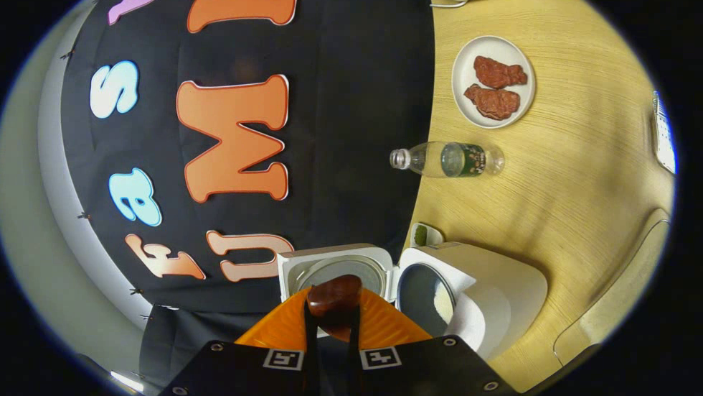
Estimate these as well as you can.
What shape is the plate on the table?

Round

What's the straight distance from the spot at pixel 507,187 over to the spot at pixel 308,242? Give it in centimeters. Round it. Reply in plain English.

About 61 centimetres.

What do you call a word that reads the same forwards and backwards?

A palindrome

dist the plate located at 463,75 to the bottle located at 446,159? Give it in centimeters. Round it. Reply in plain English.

I get 25 centimetres.

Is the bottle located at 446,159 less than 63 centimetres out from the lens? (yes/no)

yes

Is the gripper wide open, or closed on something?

Closed on something

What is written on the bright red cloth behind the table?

The cloth behind the table is black, not red.

